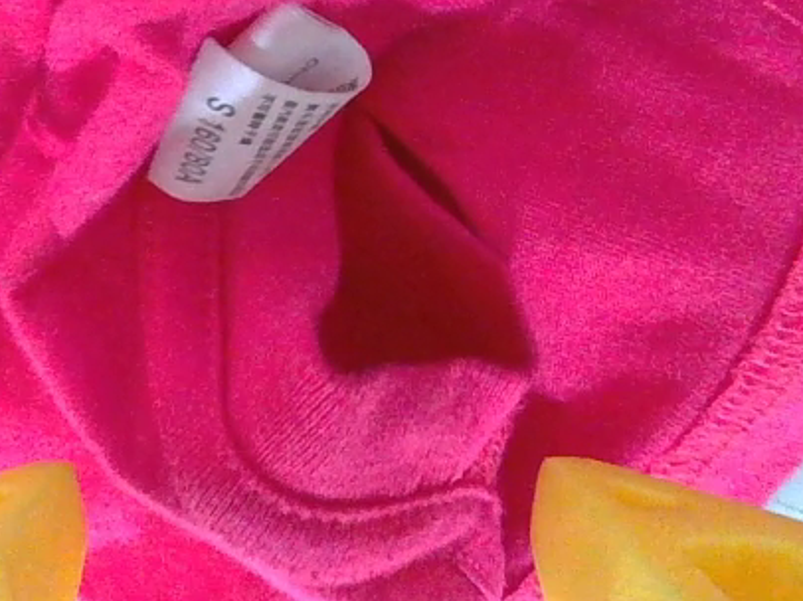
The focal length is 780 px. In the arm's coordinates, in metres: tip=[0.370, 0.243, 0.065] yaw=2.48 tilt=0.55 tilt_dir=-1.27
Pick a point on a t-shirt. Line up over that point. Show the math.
T-shirt: at (362, 424)
Where the gripper would land: (305, 501)
Gap right in the picture: about 0.008 m
Gap up in the picture: about 0.011 m
Picture right, in the arm's axes = (cos(yaw), sin(yaw)) = (cos(2.48), sin(2.48)) = (-0.789, 0.614)
Picture up, in the arm's axes = (-sin(yaw), cos(yaw)) = (-0.614, -0.789)
Move = gap right * picture right + gap up * picture up = 0.008 * (-0.789, 0.614) + 0.011 * (-0.614, -0.789) = (-0.013, -0.004) m
New position = tip + move = (0.370, 0.243) + (-0.013, -0.004) = (0.357, 0.239) m
Distance to move = sqrt((-0.013)^2 + (-0.004)^2) = 0.014 m
Already lined up (within 0.02 m)? 0.014 < 0.02, so yes
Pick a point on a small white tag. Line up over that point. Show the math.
Small white tag: at (258, 101)
Where the gripper would land: (305, 501)
Gap right in the picture: about -0.006 m
Gap up in the picture: about 0.047 m
Picture right, in the arm's axes = (cos(yaw), sin(yaw)) = (cos(2.48), sin(2.48)) = (-0.789, 0.614)
Picture up, in the arm's axes = (-sin(yaw), cos(yaw)) = (-0.614, -0.789)
Move = gap right * picture right + gap up * picture up = -0.006 * (-0.789, 0.614) + 0.047 * (-0.614, -0.789) = (-0.024, -0.041) m
New position = tip + move = (0.370, 0.243) + (-0.024, -0.041) = (0.346, 0.202) m
Distance to move = sqrt((-0.024)^2 + (-0.041)^2) = 0.048 m
Already lined up (within 0.02 m)? 0.048 >= 0.02, so no
